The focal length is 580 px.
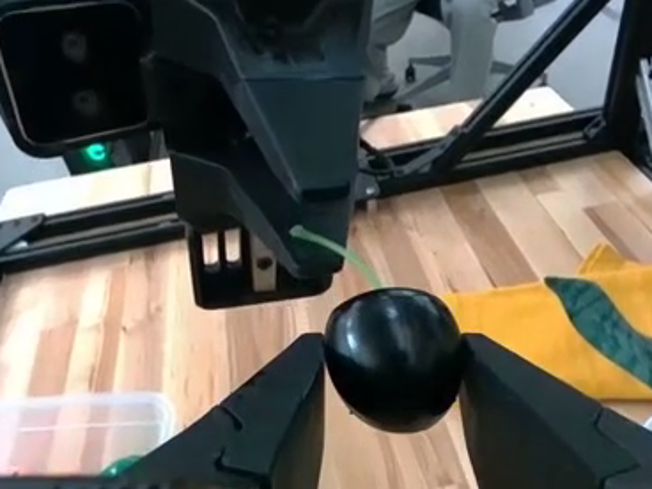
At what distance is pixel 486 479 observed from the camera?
88mm

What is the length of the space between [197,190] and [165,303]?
16.61 inches

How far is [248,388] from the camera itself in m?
0.080

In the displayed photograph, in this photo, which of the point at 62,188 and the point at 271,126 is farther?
the point at 62,188

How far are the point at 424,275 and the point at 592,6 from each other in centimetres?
31.7

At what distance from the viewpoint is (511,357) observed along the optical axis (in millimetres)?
93

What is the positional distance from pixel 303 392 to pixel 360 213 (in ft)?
1.892

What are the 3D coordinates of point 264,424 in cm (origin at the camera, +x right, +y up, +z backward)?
(-0.7, -2.2, -6.9)

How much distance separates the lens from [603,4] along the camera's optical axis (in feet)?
1.859

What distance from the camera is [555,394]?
77mm

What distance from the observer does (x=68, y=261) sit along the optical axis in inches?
25.53

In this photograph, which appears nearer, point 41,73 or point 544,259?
point 41,73

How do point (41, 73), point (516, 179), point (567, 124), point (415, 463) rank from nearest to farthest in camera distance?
point (41, 73) < point (415, 463) < point (516, 179) < point (567, 124)

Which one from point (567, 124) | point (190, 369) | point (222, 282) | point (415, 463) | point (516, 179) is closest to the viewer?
point (222, 282)

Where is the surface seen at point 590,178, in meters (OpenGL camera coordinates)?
(0.304, 0.076, -0.647)

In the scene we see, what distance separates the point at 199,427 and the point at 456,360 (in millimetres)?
48

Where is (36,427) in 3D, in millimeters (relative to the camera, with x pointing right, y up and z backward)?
(-219, -139, -436)

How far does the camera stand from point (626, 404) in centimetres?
42.1

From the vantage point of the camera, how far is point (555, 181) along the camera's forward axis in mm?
649

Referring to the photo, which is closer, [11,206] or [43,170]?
[11,206]

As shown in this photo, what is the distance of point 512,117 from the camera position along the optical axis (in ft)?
2.483
